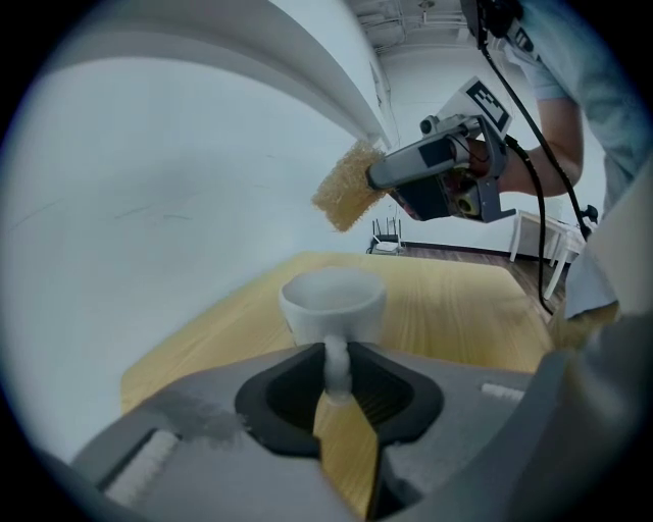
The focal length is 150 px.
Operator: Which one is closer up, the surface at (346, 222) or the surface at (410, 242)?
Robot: surface at (346, 222)
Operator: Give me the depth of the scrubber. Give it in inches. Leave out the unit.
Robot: 5.2
